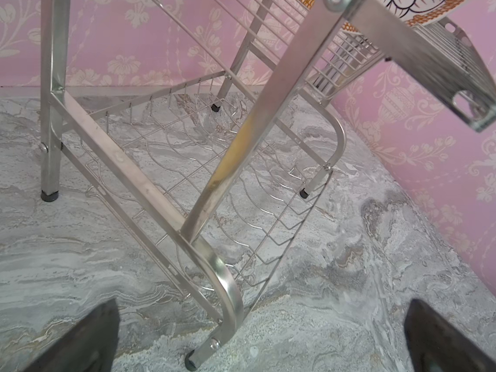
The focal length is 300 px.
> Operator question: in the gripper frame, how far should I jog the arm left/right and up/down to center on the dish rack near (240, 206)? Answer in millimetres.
29 to the left, 193 down
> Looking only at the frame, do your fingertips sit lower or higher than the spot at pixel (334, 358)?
higher
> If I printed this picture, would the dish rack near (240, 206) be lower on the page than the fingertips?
no
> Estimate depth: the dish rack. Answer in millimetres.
457
